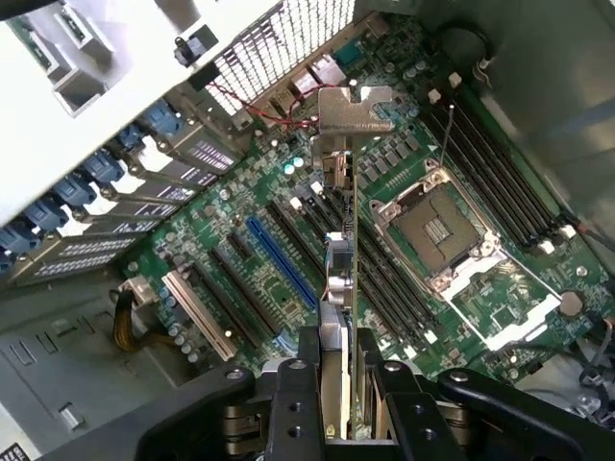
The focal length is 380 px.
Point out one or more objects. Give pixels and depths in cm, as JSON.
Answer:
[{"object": "gpu", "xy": [341, 269], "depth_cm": 14.9}, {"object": "bare CPU socket", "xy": [437, 226], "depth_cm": 30.8}]

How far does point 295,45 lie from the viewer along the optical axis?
24.0 centimetres

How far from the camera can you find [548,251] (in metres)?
0.29

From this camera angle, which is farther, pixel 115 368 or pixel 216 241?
pixel 216 241

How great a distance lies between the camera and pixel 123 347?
0.849ft

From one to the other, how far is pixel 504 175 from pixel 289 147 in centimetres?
17.6

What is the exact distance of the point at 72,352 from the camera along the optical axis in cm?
23.2

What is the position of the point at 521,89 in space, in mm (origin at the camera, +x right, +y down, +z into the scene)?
(149, -101, 260)

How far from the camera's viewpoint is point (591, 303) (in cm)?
30.5

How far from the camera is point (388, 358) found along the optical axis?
12.29 inches

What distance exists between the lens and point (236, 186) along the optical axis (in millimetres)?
316

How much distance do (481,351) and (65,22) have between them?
0.43 metres

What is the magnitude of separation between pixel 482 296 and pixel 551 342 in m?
0.07

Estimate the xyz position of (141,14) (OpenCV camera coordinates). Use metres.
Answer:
(-0.145, -0.193, 0.328)

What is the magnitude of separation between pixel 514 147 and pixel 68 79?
35.8 centimetres

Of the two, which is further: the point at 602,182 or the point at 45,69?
the point at 45,69

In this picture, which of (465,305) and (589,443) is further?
(465,305)

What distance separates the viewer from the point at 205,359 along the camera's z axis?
318 millimetres
